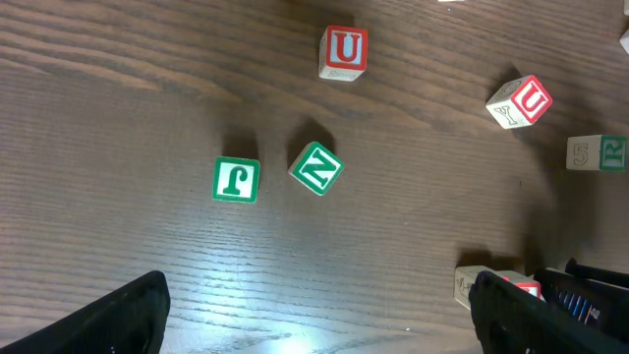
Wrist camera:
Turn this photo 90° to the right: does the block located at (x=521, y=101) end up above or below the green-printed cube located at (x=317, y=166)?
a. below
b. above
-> a
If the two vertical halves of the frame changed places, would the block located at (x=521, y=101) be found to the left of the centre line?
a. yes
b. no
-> a
